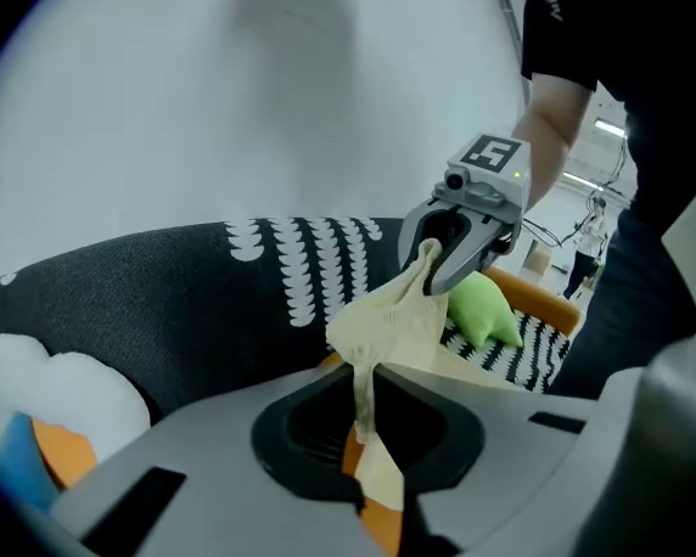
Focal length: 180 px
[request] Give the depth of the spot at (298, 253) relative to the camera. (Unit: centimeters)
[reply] Depth: 28.7 cm.
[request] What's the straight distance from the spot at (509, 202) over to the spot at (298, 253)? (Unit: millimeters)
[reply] They're about 287 mm apart.
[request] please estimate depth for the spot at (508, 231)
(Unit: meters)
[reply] 0.145 m, roughly.
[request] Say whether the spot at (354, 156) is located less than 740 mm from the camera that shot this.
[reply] Yes.
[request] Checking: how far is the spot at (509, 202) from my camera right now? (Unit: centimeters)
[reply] 14.0 cm from the camera.
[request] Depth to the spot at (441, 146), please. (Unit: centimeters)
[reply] Approximately 50.7 cm.
